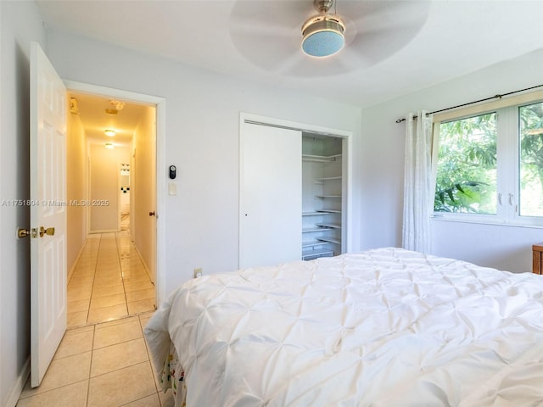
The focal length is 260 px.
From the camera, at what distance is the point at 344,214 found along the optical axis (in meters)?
3.86

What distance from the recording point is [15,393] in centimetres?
143

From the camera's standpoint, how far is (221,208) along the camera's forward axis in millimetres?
2785

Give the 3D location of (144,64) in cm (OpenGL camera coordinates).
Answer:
(-115, 126, -238)

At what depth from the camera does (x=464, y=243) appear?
2758 millimetres

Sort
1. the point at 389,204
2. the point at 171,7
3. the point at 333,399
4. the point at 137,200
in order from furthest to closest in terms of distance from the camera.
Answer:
the point at 137,200 > the point at 389,204 > the point at 171,7 > the point at 333,399

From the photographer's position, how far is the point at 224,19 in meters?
1.88

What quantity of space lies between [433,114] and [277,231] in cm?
224

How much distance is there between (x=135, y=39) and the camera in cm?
216

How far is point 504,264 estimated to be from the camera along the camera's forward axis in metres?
2.45

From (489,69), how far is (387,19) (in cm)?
163

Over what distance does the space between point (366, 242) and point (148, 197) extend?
3.16 metres

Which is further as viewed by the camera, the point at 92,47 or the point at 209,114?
the point at 209,114

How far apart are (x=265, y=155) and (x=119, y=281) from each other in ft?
8.17

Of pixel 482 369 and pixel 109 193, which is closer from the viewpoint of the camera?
pixel 482 369

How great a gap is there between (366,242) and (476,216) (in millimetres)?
1400

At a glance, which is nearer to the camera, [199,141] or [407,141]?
[199,141]

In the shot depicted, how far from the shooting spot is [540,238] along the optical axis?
2.26 m

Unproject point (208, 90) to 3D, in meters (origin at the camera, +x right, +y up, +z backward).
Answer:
(-0.65, 1.16, -2.69)

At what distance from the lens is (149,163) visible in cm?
343

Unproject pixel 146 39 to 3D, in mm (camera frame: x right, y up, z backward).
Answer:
(-1029, 1350, -2156)

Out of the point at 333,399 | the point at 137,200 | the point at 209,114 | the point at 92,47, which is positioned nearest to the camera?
the point at 333,399

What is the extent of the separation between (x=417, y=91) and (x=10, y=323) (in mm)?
4128
